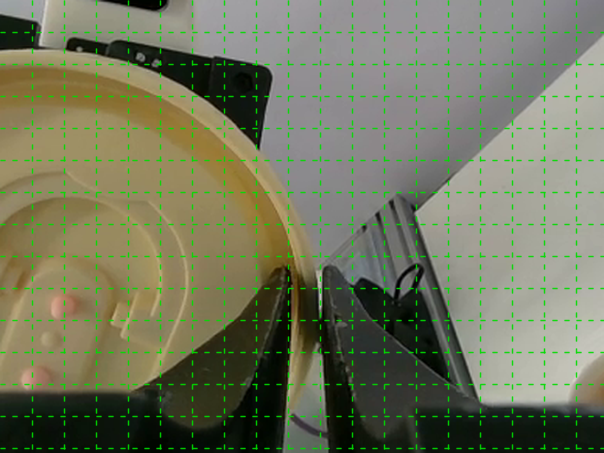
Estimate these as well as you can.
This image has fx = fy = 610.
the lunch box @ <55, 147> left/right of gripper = left
